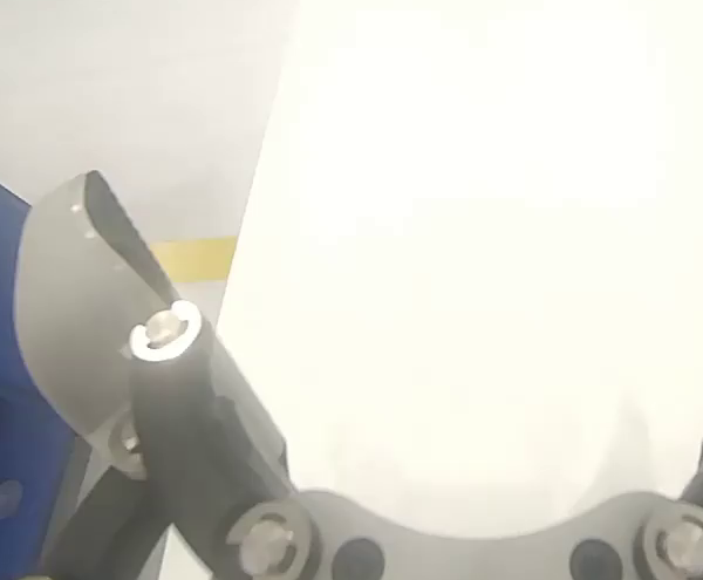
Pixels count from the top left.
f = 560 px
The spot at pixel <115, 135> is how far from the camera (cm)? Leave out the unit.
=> 165.6
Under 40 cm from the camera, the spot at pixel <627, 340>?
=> yes
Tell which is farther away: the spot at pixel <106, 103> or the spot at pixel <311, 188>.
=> spot at pixel <106, 103>
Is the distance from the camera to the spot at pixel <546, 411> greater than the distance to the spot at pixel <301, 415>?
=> no
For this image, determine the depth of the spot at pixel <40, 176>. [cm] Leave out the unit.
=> 168.9
